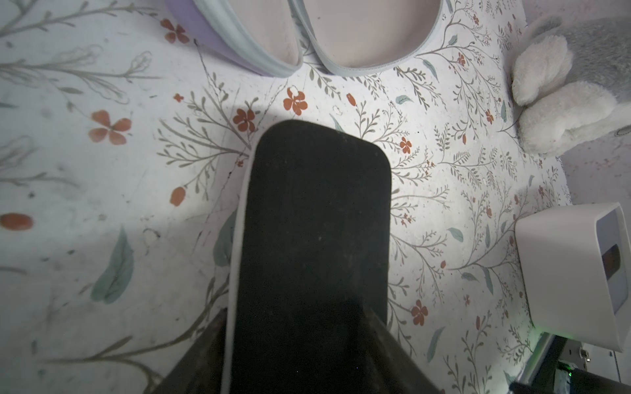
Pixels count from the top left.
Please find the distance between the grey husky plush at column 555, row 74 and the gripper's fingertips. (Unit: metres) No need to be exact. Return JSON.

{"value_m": 0.42}

